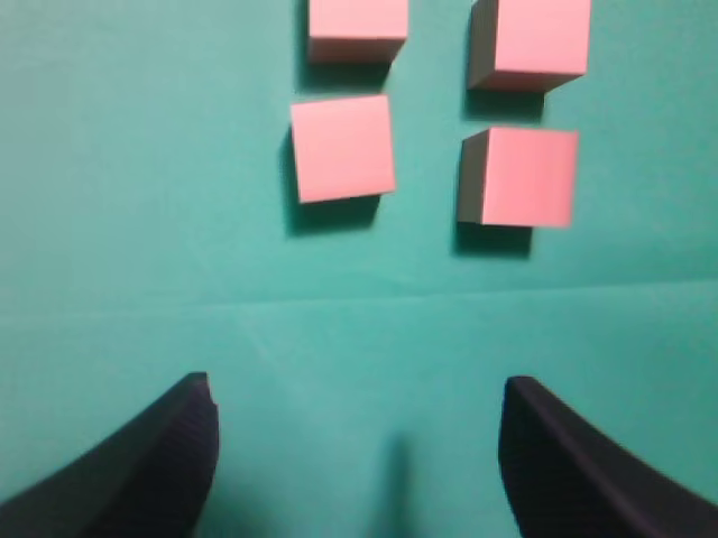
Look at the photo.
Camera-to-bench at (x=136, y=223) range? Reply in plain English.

About 19.4 centimetres.

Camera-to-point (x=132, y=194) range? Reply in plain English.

About 19.3 centimetres.

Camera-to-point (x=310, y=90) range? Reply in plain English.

About 19.5 centimetres.

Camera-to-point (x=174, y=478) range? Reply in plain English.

About 9.6 centimetres.

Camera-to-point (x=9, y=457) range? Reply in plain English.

About 19.5 centimetres.

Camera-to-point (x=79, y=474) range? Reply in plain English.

About 7.7 centimetres.

